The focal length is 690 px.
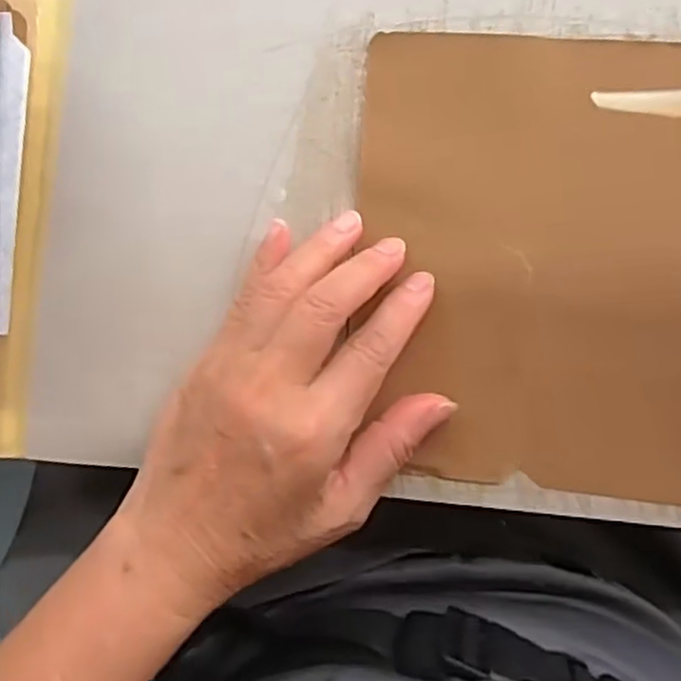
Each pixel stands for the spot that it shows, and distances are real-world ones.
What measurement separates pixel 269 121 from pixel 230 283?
75 millimetres

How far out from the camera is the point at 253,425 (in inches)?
10.40

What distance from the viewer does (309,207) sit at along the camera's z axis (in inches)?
11.94

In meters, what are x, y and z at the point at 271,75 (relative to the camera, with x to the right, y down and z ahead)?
(-0.030, -0.119, 0.295)

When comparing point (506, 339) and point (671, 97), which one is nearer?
point (671, 97)

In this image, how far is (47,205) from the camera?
0.967ft

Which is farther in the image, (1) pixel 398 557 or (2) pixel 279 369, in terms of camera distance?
(1) pixel 398 557

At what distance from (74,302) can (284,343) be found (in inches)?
4.15

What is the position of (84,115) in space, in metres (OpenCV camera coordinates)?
(-0.116, -0.101, 0.288)

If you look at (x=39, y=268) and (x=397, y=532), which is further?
(x=397, y=532)

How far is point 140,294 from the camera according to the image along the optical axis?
30.4 centimetres

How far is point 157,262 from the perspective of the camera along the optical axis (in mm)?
302

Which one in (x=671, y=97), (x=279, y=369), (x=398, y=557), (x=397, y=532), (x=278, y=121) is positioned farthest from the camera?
(x=397, y=532)

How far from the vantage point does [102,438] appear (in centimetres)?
31.0

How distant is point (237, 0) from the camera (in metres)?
0.290

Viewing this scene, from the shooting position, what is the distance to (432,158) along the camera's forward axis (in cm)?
31.0

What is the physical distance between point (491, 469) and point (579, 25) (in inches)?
7.72

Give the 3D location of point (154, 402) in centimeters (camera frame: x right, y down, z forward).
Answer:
(-8.3, 2.6, 30.8)

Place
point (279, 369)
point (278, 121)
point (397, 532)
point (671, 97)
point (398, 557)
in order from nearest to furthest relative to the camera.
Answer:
point (671, 97), point (279, 369), point (278, 121), point (398, 557), point (397, 532)

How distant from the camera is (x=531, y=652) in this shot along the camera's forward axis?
336 mm

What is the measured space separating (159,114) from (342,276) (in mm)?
111

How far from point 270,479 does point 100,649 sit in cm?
8.8

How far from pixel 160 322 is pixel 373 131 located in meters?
0.128
